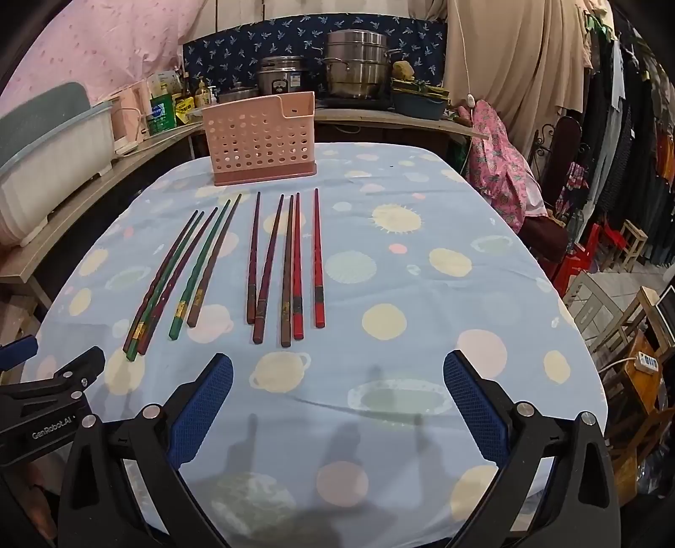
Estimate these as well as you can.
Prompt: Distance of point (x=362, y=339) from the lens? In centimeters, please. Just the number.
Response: 19.3

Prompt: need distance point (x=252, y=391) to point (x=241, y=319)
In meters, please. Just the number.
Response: 0.067

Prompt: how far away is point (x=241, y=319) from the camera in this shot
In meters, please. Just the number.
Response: 0.206

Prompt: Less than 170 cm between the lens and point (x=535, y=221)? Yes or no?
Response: yes

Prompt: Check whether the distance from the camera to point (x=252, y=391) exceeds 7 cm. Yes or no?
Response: yes

